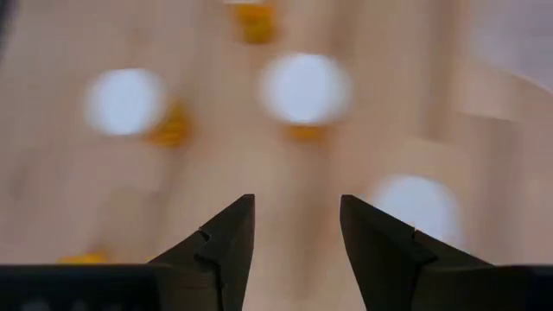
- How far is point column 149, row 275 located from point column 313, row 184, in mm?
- Roughly 195 millimeters in a straight line.
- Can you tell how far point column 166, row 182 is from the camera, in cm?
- Its depth is about 23.7 centimeters.
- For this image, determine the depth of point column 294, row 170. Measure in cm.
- Maybe 22.7 centimeters.
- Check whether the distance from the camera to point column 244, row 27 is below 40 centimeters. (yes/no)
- Yes
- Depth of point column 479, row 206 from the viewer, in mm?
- I'd say 208 millimeters.
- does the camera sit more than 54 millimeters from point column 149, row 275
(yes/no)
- No
